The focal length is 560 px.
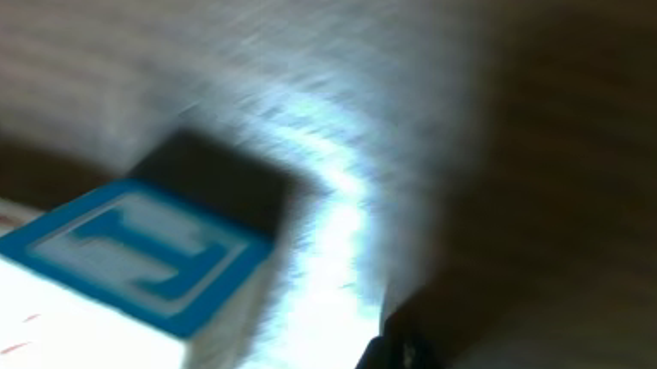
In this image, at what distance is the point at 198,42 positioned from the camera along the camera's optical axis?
0.284 ft

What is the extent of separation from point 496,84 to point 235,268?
0.156 ft

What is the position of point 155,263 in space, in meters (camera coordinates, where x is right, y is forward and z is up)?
(-0.025, 0.084, -0.011)

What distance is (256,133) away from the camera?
0.291 ft

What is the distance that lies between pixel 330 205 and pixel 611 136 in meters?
0.043

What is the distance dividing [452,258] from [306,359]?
34mm

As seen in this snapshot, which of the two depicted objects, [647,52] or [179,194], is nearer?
[647,52]

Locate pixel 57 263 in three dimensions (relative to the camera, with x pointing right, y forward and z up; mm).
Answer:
(-36, 80, -11)

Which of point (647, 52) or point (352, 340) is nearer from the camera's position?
point (647, 52)

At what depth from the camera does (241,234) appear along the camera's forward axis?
94mm

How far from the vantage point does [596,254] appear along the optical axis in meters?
0.079

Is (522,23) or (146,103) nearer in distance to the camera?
(522,23)

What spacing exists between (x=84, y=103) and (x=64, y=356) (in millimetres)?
40

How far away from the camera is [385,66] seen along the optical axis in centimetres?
7.9

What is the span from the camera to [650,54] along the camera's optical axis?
0.068 m

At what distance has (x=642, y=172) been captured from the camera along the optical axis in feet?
0.239

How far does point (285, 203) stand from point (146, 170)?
25 millimetres

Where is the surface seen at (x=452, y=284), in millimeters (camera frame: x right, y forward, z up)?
(20, 87, -16)

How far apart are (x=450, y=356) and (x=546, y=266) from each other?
0.023 meters

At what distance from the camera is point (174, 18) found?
0.086 meters

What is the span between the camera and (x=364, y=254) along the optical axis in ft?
0.296
